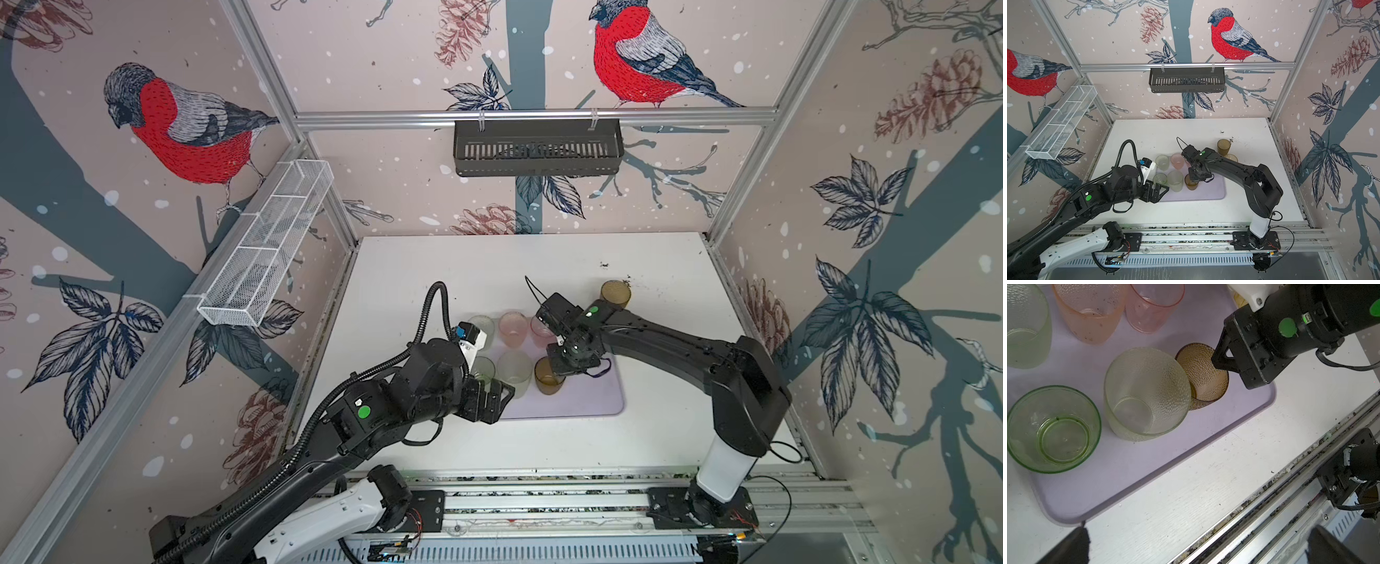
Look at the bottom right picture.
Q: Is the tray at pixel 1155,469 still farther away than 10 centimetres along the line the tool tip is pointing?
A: Yes
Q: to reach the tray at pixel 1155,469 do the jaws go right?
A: No
